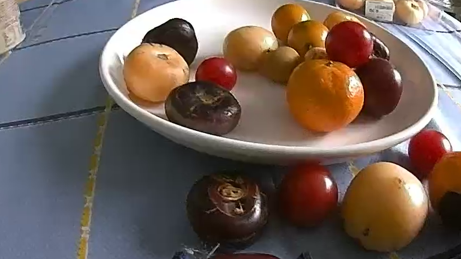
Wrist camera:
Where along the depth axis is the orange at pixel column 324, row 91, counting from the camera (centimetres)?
18.4 cm
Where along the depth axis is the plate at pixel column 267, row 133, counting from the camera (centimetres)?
20.6 cm
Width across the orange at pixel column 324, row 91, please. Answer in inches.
1.8 in
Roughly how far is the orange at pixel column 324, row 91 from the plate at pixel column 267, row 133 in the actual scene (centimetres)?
4.4 cm
